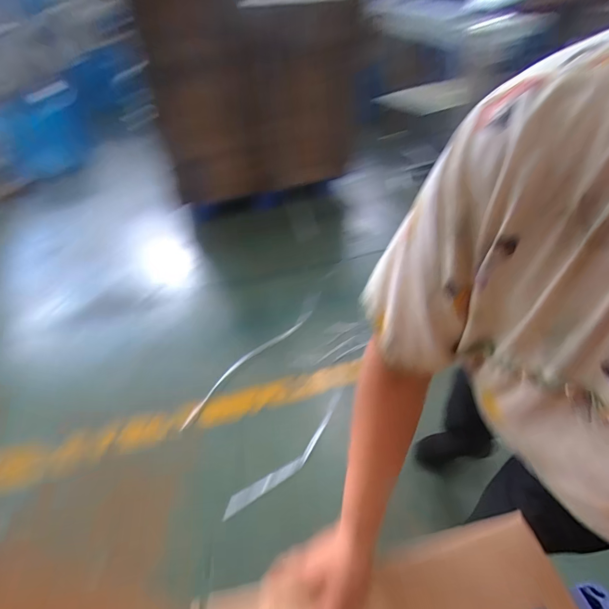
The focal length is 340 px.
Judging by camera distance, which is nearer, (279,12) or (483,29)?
(279,12)

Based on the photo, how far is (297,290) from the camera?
1914 millimetres

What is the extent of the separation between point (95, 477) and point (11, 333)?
1328 millimetres

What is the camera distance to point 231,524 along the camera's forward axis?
3.520 ft

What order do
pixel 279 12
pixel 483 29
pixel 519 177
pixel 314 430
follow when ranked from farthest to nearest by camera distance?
pixel 483 29, pixel 279 12, pixel 314 430, pixel 519 177

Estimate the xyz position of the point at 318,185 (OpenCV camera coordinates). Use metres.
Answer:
(0.106, -0.886, 2.562)

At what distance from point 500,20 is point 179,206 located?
2.223 m

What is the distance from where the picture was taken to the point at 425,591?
34.4cm

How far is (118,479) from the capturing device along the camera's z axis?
1049 millimetres

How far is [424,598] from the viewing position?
0.341 meters

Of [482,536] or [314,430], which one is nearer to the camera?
[482,536]

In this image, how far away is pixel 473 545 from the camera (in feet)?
1.226

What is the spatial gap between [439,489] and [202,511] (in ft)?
2.423

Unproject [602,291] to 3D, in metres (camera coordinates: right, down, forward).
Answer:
(0.141, -0.006, 0.163)

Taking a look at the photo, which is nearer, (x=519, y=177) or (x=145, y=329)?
(x=519, y=177)

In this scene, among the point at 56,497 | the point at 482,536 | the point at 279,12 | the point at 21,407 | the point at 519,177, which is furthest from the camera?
the point at 21,407

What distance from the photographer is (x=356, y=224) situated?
2539mm

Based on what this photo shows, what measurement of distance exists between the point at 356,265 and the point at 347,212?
78.8 centimetres

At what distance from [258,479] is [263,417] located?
0.674 feet

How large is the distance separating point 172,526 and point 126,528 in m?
0.127

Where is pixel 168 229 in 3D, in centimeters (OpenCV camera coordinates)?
(-86.2, -47.6, 217.4)

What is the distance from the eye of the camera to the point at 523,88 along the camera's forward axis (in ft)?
0.538

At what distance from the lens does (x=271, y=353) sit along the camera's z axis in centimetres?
151.7
